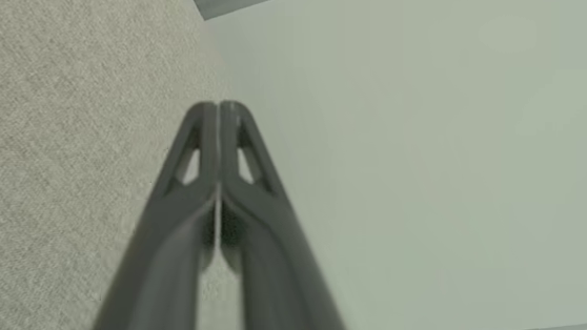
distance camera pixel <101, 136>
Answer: 22.9 cm.
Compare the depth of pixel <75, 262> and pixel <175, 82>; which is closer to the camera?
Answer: Pixel <75, 262>.
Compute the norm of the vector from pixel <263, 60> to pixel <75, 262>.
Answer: 61.4 cm.
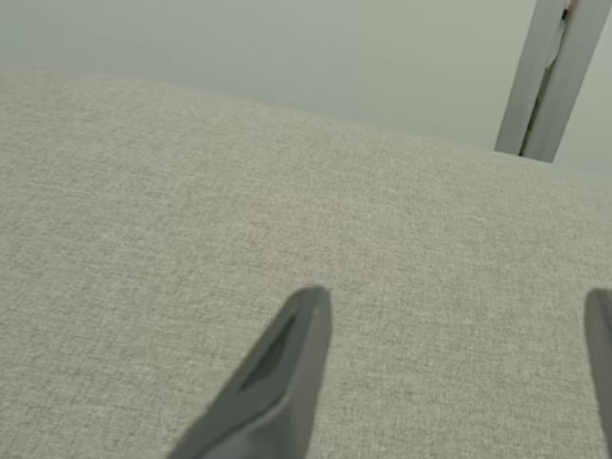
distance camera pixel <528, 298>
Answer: 28.1 cm.
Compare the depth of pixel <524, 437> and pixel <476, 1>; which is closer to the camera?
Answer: Pixel <524, 437>.
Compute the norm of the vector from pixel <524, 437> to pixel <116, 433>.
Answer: 13.9 cm.
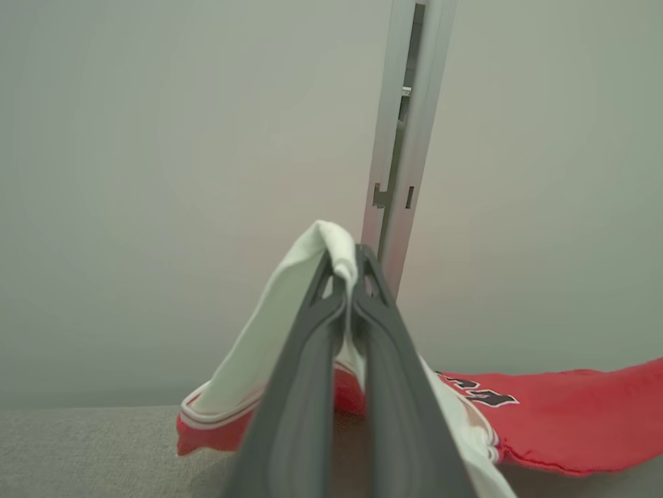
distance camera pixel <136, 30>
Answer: 35.3 cm.
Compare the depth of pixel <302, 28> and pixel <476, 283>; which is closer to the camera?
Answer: Pixel <302, 28>.
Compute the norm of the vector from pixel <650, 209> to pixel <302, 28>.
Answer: 70.4 cm.
